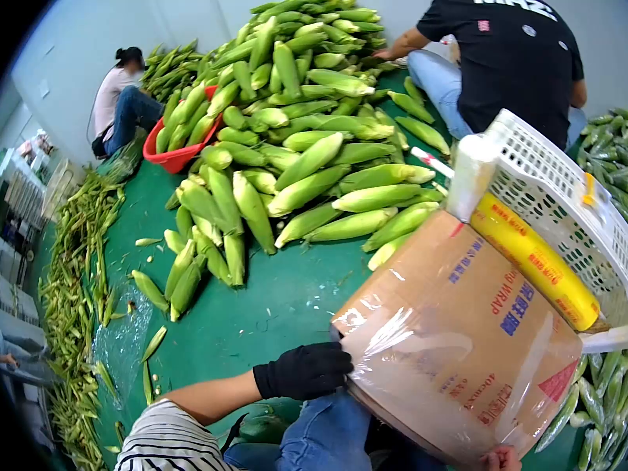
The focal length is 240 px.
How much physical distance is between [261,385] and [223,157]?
577 millimetres

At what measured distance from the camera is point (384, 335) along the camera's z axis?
33.9 centimetres

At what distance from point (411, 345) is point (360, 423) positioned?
0.491 ft

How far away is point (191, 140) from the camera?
2.592ft

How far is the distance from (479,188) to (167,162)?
3.229 ft

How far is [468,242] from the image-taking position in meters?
0.37

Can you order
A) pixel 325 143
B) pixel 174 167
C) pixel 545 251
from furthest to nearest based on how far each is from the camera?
pixel 174 167
pixel 325 143
pixel 545 251

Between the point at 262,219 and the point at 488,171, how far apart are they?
59.2 centimetres

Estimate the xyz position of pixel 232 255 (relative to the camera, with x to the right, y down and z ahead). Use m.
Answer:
(-0.253, 0.062, 0.717)

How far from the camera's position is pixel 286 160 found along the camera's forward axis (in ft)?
2.33

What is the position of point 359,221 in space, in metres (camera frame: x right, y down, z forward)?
(0.129, -0.041, 0.681)

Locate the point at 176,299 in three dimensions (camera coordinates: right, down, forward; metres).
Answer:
(-0.463, 0.208, 0.693)

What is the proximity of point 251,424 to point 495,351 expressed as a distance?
0.54m

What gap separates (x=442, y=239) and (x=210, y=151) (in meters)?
0.69

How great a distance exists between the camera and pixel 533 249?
1.096ft

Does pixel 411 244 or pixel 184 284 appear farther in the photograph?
pixel 184 284

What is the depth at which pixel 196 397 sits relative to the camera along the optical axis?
11.40 inches

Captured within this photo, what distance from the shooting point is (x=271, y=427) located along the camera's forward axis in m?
0.44

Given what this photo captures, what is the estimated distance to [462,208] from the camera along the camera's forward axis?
0.38m

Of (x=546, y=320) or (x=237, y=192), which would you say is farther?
(x=237, y=192)

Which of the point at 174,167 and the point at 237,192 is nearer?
the point at 237,192

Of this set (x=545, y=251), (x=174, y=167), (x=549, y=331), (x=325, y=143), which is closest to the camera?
(x=549, y=331)

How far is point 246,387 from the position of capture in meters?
0.32
